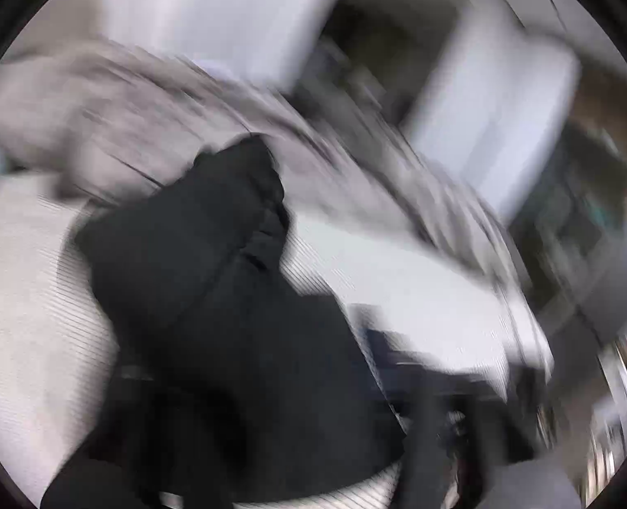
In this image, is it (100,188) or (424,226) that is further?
(424,226)

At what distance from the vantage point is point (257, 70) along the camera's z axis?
135.3cm

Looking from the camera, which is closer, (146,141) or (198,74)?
(146,141)

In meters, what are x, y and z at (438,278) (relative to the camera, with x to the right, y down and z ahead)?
(0.353, 0.068, 0.662)

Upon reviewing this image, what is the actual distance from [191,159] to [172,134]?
4.08 inches

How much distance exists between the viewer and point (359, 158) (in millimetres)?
707

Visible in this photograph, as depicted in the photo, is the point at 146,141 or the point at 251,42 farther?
the point at 251,42

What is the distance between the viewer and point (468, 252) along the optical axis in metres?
0.683

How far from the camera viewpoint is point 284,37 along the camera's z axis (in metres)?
1.213

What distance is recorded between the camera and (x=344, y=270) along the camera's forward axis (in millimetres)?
509

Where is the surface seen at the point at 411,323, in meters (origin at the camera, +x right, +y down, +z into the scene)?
(0.187, 0.133, 0.454)

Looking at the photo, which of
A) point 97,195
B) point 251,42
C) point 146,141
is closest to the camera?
point 97,195

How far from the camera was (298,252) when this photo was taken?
493 millimetres

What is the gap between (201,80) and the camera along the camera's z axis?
1.860 ft

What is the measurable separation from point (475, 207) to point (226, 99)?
2.742ft

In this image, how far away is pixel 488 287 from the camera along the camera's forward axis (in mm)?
736

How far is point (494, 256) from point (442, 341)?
1.363ft

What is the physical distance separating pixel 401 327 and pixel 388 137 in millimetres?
631

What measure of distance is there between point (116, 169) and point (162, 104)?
26.9 centimetres

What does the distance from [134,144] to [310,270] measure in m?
0.465

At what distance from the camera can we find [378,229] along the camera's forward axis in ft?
2.207

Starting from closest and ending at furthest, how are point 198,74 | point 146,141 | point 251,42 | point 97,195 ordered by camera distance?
point 97,195
point 146,141
point 198,74
point 251,42

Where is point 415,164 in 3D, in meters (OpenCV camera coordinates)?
(0.333, -0.293, 0.756)
